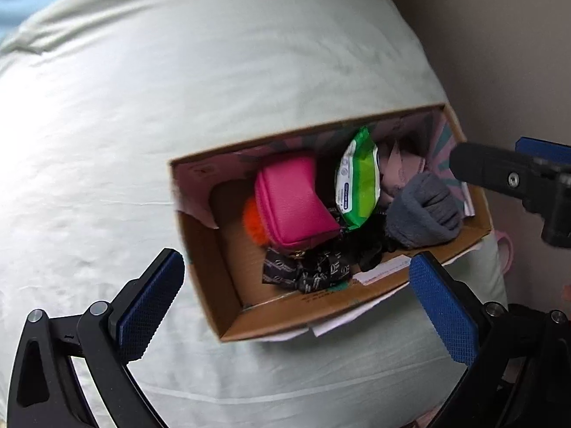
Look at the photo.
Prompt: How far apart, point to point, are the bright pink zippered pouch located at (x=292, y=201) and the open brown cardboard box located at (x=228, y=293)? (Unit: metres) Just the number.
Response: 0.125

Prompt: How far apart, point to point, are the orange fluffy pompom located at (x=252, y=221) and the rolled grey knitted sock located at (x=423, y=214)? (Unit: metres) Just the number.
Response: 0.171

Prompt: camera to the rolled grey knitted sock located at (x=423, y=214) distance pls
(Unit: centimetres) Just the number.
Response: 24.1

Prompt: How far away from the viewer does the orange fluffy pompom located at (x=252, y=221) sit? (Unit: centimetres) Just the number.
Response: 26.8

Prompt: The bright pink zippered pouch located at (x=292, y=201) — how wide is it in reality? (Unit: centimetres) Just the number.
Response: 5.6

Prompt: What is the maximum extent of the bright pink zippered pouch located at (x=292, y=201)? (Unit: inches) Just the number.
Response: 3.4

